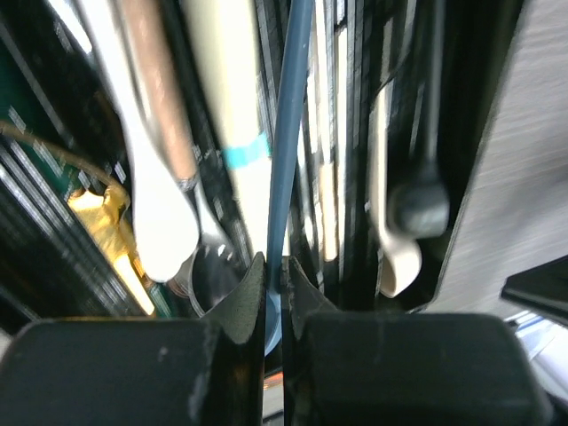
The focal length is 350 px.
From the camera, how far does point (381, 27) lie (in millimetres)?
158

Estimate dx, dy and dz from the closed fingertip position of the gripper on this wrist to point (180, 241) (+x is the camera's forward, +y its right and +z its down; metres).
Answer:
(0.017, -0.047, -0.005)

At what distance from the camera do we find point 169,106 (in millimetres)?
130

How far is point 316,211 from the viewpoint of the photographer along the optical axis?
0.211 m

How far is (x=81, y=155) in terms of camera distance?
14.6cm

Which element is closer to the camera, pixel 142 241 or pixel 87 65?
pixel 87 65

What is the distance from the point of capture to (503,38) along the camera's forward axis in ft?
0.443

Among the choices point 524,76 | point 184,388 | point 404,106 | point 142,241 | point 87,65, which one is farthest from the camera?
point 524,76

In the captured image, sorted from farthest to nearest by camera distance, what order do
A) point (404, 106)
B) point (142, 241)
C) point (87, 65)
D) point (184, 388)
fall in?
point (404, 106), point (142, 241), point (87, 65), point (184, 388)

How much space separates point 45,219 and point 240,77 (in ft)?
0.364

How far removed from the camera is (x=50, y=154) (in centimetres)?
14.1

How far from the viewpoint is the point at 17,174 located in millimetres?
143

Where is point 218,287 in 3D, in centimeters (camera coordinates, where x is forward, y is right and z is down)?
(19.8, -3.8, 4.1)

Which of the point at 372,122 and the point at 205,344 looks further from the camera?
the point at 372,122

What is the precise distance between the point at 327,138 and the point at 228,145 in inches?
2.19

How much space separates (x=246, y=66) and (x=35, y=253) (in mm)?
134

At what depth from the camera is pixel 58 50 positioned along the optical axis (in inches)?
4.81

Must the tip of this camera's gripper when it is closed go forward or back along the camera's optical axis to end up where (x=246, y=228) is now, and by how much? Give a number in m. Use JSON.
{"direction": "forward", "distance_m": 0.043}

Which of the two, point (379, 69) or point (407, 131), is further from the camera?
point (407, 131)

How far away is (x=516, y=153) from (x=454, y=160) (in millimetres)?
129

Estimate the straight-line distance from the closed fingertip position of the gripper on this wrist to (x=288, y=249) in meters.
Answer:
0.072

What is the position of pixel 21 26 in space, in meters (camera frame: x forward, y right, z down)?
(0.115, -0.087, -0.063)

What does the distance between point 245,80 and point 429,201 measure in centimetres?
11.9

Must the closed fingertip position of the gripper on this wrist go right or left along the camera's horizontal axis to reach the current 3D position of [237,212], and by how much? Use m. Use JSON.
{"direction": "left", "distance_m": 0.022}

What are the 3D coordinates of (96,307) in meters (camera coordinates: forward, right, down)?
(0.200, -0.109, 0.053)

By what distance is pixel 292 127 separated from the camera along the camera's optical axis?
10.2cm

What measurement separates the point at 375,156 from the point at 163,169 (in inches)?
4.35
